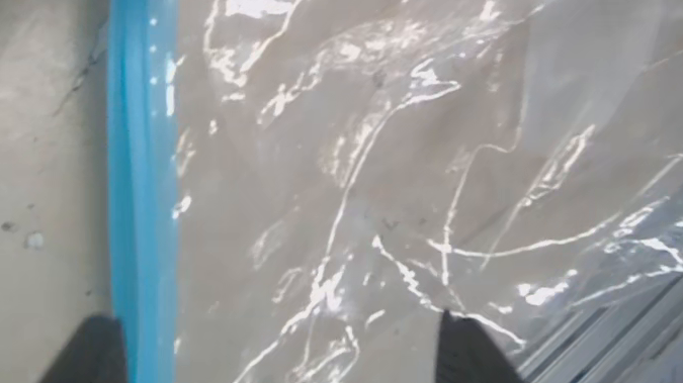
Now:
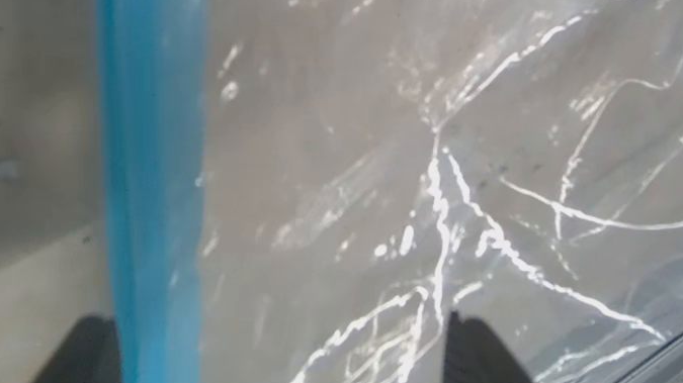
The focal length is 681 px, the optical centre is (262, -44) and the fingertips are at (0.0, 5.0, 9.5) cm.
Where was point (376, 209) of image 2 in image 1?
[297, 254]
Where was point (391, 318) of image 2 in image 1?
[319, 342]
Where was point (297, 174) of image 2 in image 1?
[239, 231]
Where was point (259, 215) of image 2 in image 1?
[213, 262]
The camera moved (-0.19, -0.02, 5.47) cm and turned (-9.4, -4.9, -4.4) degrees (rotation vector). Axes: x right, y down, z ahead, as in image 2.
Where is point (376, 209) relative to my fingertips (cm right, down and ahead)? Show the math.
Match in image 1: (297, 254)
Lens distortion: small, but non-square pixels can throw off triangulation
Depth by eye ≈ 13.3 cm
Right of the camera ≈ 2.2 cm
Down from the camera ≈ 4.6 cm
From the fingertips = (right, down, depth) - fingertips = (2.2, 4.6, 13.3) - (0.0, 5.0, 9.5) = (2.2, -0.4, 3.8) cm
Between the fingers? no
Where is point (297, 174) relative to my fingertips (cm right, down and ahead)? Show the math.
Match in image 1: (239, 231)
Lens distortion: small, but non-square pixels can throw off triangulation
Depth by eye ≈ 11.9 cm
Right of the camera ≈ 0.6 cm
Down from the camera ≈ 3.5 cm
From the fingertips = (right, down, depth) - fingertips = (0.6, 3.5, 11.9) - (0.0, 5.0, 9.5) = (0.6, -1.5, 2.4) cm
Between the fingers? no
